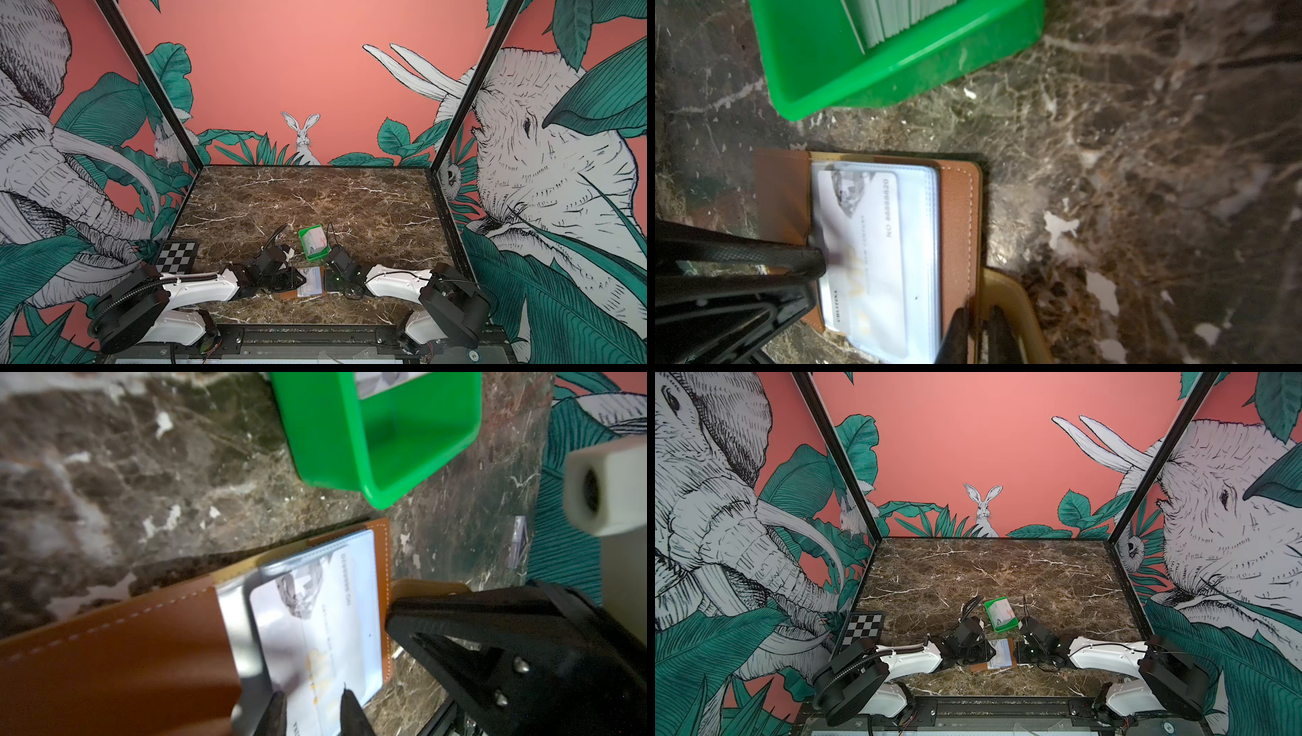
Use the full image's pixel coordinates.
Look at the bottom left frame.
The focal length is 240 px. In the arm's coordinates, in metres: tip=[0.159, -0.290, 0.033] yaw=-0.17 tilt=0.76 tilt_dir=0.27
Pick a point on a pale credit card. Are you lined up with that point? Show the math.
Pale credit card: pixel (319, 637)
Spot straight below the gripper: (291, 690)
Offset right in the picture ≈ 0.016 m
Offset up in the picture ≈ 0.017 m
Picture right, in the arm's axes = (cos(yaw), sin(yaw)) = (cos(-0.17), sin(-0.17)) = (0.986, -0.169)
Picture up, in the arm's axes = (-sin(yaw), cos(yaw)) = (0.169, 0.986)
Move = offset right × picture right + offset up × picture up = 0.016 × (0.986, -0.169) + 0.017 × (0.169, 0.986) = (0.019, 0.014) m
New position = tip + move = (0.159, -0.290) + (0.019, 0.014) = (0.178, -0.276) m
Length of the move = √(0.019² + 0.014²) = 0.024 m
Lined up (within 0.02 m)? 0.024 ≥ 0.02, so no
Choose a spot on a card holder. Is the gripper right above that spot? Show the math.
Card holder: pixel (107, 675)
Spot straight below the gripper: (291, 690)
Offset right in the picture ≈ -0.058 m
Offset up in the picture ≈ 0.029 m
Picture right, in the arm's axes = (cos(yaw), sin(yaw)) = (cos(-0.17), sin(-0.17)) = (0.986, -0.169)
Picture up, in the arm's axes = (-sin(yaw), cos(yaw)) = (0.169, 0.986)
Move = offset right × picture right + offset up × picture up = -0.058 × (0.986, -0.169) + 0.029 × (0.169, 0.986) = (-0.052, 0.038) m
New position = tip + move = (0.159, -0.290) + (-0.052, 0.038) = (0.107, -0.252) m
Length of the move = √((-0.052)² + 0.038²) = 0.064 m
Lined up (within 0.02 m)? 0.064 ≥ 0.02, so no
